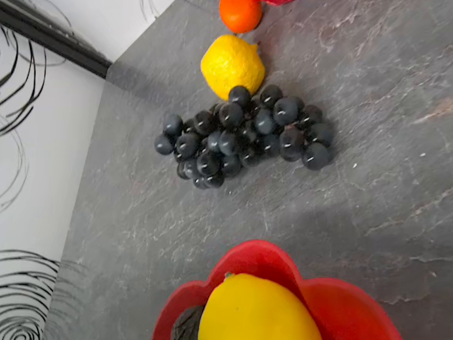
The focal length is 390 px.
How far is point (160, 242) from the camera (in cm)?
44.6
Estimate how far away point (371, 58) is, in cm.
27.8
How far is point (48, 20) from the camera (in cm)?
78.5
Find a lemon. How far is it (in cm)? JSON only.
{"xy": [231, 63], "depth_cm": 34.1}
